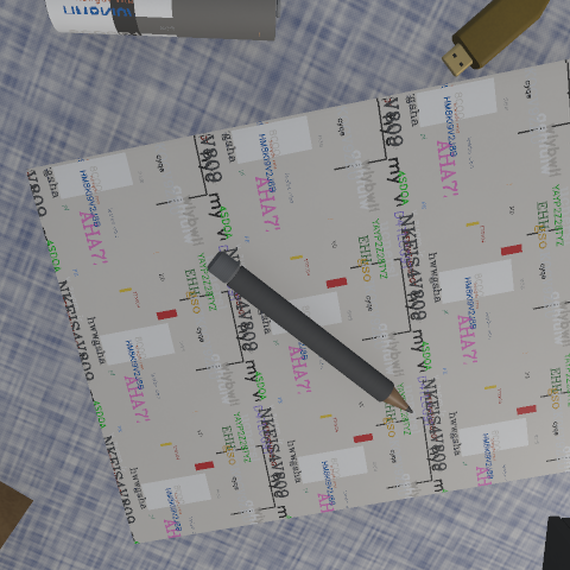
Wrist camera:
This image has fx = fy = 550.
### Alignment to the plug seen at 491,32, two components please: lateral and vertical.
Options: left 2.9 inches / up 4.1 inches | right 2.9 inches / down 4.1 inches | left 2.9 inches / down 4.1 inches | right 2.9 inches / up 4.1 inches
right 2.9 inches / up 4.1 inches

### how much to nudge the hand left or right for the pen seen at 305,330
right 0.5 inches

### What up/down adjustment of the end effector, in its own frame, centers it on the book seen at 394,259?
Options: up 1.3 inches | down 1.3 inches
up 1.3 inches

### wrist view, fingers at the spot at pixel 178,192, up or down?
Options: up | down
up

